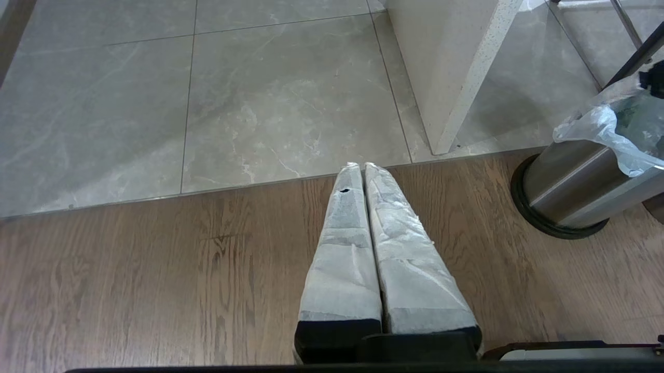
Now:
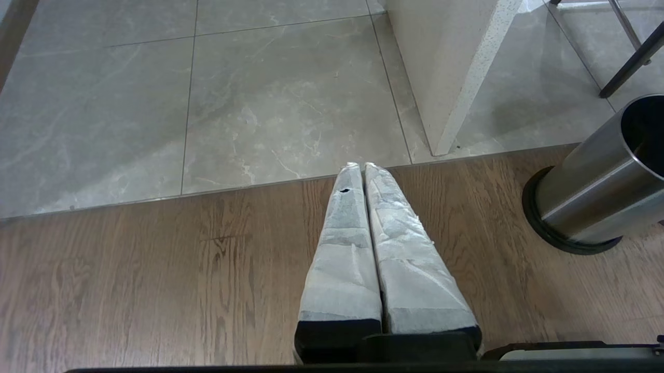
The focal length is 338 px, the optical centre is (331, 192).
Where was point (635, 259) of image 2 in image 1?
[635, 258]
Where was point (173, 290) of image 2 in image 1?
[173, 289]
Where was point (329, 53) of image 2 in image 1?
[329, 52]
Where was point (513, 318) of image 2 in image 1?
[513, 318]
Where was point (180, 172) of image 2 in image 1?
[180, 171]
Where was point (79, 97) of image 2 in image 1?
[78, 96]
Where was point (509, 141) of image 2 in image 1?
[510, 140]
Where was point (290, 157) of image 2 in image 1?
[290, 156]
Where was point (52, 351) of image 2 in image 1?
[51, 350]
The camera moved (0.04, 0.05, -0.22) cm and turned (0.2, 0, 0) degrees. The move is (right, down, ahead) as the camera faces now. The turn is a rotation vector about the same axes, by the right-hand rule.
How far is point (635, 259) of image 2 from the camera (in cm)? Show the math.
Same point in image 1: (635, 258)
Lens distortion: small
With the camera's turn undone = (635, 258) rotated by (-0.2, 0, 0) degrees = (635, 259)
Parallax in x = 635 - 635 = 0 px, too small to triangulate
Estimated depth ≈ 76.4 cm
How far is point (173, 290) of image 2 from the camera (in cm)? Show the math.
Same point in image 1: (173, 289)
Lens distortion: small
With the camera's turn undone = (173, 289) rotated by (-0.2, 0, 0) degrees = (173, 290)
Parallax in x = 173 - 173 = 0 px, too small to triangulate
Estimated depth ≈ 76.7 cm
